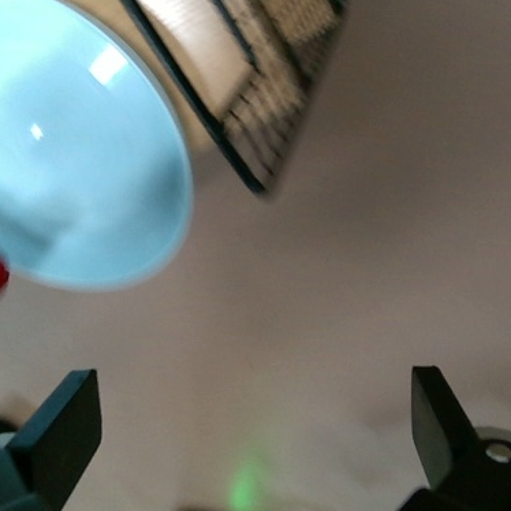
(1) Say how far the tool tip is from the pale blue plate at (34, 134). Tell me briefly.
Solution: 215 mm.
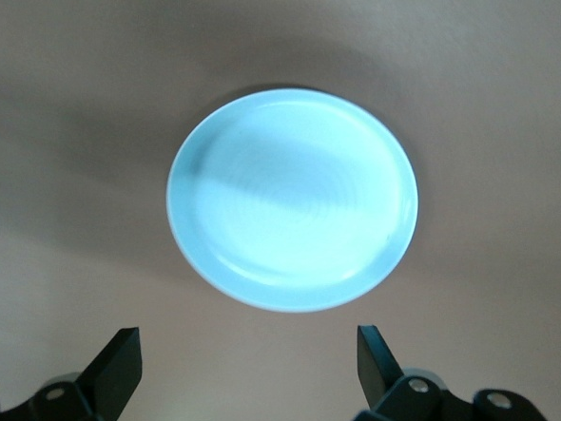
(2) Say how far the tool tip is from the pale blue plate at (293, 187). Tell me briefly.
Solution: 140 mm.
